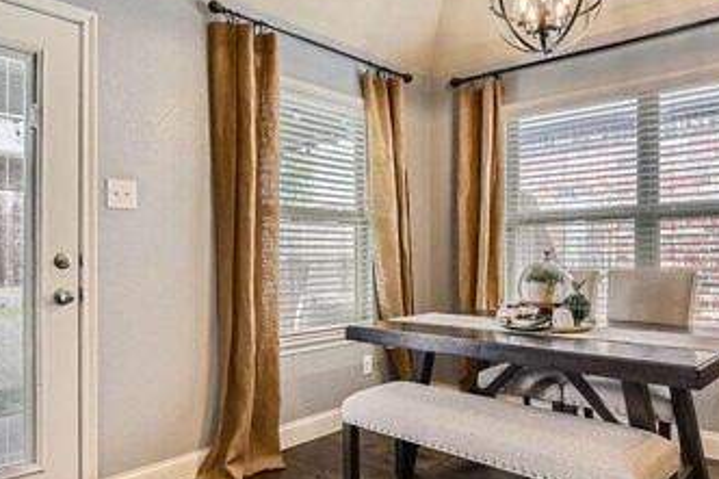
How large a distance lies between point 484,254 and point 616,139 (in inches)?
43.0

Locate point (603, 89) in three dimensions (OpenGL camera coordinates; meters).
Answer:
(1.50, 0.90, -3.31)

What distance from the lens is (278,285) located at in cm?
307

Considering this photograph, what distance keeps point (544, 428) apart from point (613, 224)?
1.87m

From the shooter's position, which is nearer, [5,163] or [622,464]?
[622,464]

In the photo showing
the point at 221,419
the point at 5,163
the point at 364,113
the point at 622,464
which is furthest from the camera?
the point at 364,113

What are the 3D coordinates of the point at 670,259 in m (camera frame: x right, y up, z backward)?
(1.81, -0.12, -3.08)

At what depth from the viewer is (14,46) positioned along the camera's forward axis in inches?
90.7

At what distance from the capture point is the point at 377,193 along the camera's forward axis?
3.65m

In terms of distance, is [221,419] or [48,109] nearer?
[48,109]

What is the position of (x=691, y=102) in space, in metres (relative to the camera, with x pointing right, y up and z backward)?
(1.89, 0.76, -3.03)

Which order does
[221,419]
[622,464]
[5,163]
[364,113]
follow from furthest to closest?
[364,113] > [221,419] > [5,163] > [622,464]

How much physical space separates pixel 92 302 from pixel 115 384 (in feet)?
1.27

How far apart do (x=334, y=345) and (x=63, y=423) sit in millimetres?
1543

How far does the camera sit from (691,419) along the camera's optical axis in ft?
7.04

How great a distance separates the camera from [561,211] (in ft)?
11.7

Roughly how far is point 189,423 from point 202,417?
70 mm

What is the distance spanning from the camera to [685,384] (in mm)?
1633

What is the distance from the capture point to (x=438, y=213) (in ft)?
13.7

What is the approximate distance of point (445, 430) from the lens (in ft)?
6.79

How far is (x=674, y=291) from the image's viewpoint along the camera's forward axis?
8.65ft

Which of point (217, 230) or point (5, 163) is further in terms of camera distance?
point (217, 230)

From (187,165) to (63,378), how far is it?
109cm
